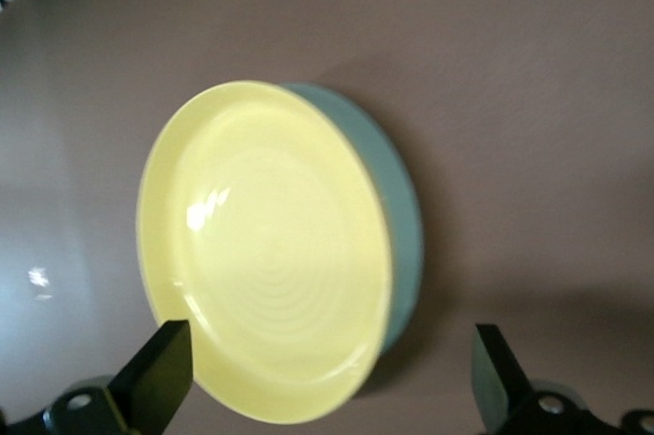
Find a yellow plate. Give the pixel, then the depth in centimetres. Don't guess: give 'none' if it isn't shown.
(267, 247), 28.0 centimeters
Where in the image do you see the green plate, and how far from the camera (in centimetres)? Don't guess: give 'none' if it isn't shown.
(397, 214), 23.5 centimeters
